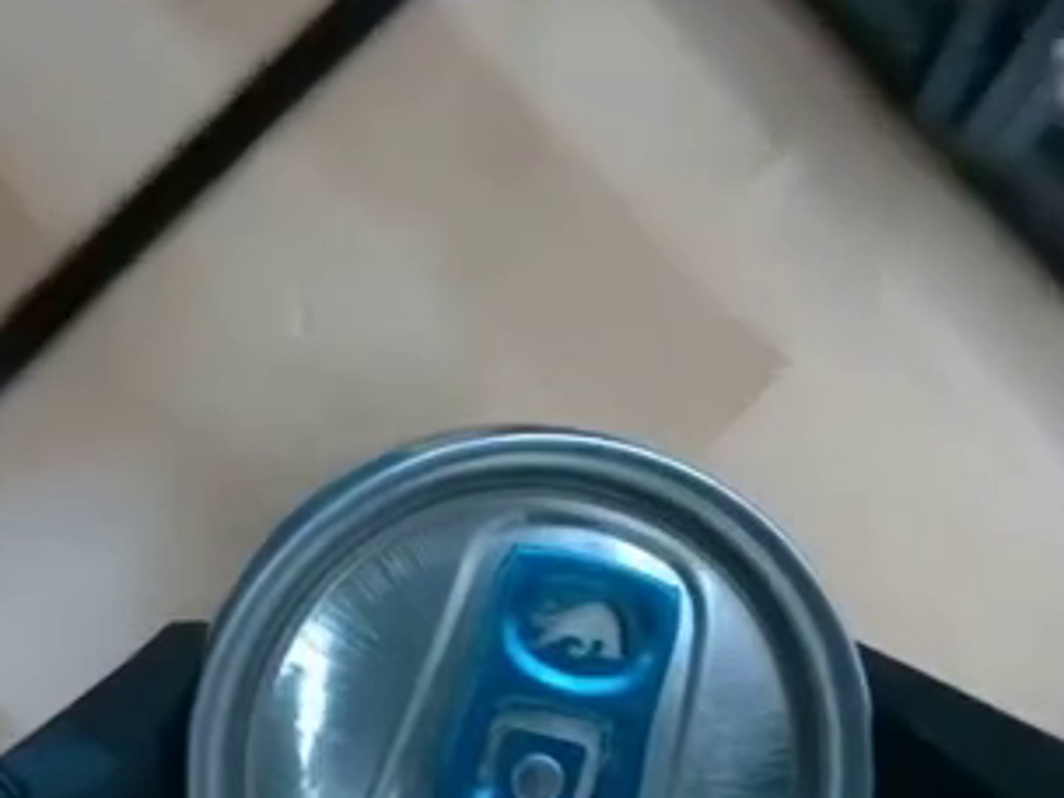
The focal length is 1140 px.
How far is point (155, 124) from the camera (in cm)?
23.0
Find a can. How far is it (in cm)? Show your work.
Position in the image: (530, 782)
Edge pixels: (190, 777), (869, 777)
Span in pixels = 869 − 190 = 679 px
Physical span ≈ 5.1 cm
Depth = focal length × physical span / span in pixels = 1140 × 5.1 / 679 = 8.6 cm
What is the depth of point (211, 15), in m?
0.23
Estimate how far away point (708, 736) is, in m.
0.09
